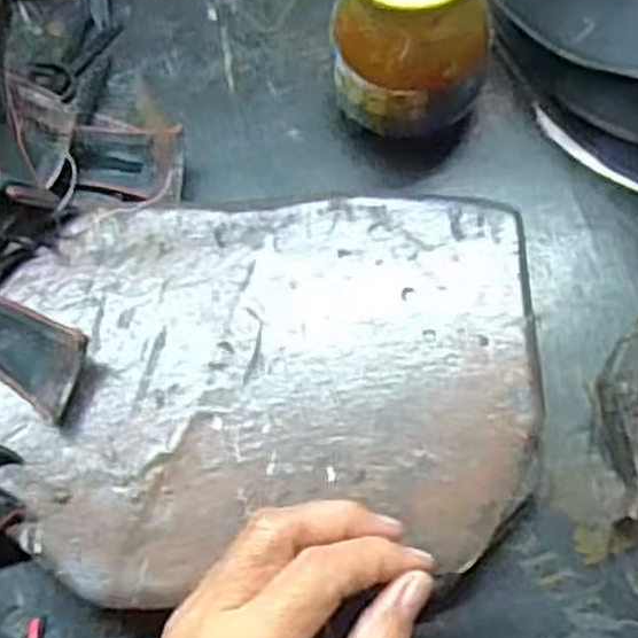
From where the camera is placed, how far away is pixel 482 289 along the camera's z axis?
394mm

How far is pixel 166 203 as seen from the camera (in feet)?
1.35

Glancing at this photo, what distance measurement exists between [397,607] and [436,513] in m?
0.06

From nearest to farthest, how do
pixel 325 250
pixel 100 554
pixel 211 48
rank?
pixel 100 554, pixel 325 250, pixel 211 48

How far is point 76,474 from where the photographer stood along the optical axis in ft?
1.20

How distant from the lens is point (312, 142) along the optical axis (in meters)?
0.45

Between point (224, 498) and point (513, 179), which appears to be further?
point (513, 179)

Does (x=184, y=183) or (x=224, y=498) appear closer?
(x=224, y=498)

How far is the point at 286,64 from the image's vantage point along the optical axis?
0.47 metres

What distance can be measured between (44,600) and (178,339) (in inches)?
4.69

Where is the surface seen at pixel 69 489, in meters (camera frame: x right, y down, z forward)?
(-0.100, 0.069, 0.363)

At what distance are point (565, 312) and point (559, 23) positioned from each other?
0.13m

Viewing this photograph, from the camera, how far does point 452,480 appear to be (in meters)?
0.36

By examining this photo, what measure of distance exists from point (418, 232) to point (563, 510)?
129mm

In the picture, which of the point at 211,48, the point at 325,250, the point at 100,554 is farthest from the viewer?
the point at 211,48

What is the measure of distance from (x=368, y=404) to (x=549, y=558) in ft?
0.30

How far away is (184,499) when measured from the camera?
0.36 metres

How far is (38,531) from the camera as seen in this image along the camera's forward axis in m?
0.36

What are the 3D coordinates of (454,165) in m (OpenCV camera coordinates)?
(0.064, -0.072, 0.439)

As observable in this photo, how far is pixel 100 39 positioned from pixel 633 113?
26.4 cm

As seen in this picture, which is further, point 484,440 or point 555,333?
point 555,333

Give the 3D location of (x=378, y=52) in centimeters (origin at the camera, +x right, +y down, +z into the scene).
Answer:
(2.5, -11.2, 38.8)

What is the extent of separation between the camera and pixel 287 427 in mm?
372
